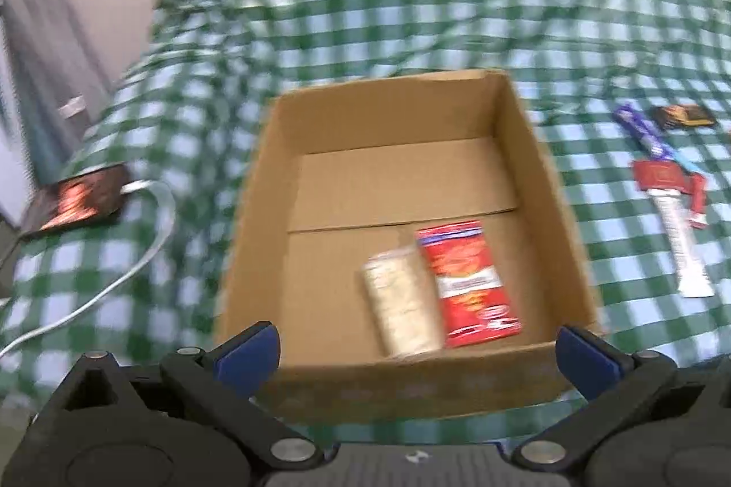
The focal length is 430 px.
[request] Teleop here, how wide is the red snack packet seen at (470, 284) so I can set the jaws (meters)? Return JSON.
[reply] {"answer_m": 0.061}
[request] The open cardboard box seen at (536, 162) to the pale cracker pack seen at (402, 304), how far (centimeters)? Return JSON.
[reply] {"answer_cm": 18.7}
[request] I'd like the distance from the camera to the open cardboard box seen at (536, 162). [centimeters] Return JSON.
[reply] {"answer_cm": 40.2}
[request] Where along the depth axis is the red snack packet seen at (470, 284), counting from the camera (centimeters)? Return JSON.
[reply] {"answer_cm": 40.2}
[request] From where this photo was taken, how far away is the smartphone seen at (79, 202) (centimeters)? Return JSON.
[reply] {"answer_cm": 33.8}
